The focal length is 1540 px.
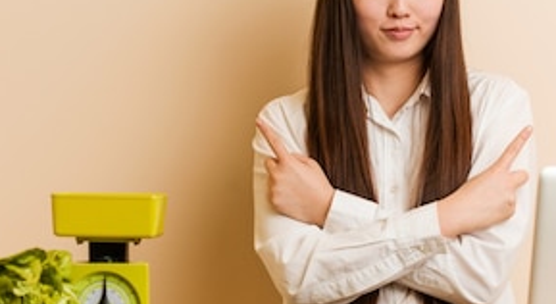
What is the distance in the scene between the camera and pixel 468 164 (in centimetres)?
306

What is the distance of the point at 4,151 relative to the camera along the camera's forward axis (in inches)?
137

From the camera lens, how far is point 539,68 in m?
3.53

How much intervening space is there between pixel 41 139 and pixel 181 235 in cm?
39

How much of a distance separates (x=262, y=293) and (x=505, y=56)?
2.55 ft

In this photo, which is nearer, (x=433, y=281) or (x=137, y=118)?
(x=433, y=281)

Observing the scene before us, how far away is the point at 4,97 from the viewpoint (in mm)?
3469

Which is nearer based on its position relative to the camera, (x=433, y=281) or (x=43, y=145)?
(x=433, y=281)

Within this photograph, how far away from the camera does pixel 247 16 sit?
3509 mm

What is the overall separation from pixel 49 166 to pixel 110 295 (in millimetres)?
1123

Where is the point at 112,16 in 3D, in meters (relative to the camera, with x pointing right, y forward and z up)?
(-0.38, 3.48, 0.31)

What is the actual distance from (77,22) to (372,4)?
74 cm

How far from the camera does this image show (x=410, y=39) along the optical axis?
3119mm

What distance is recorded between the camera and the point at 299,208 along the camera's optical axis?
2.97 metres

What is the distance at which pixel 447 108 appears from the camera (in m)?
3.09

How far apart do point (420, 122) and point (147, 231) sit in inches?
36.1

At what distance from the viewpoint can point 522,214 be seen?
9.75 feet

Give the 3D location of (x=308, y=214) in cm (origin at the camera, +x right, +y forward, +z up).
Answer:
(6, 296, -12)

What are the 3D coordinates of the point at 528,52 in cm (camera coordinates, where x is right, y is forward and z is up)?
(58, 353, 23)

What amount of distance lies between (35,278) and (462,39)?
1476 millimetres
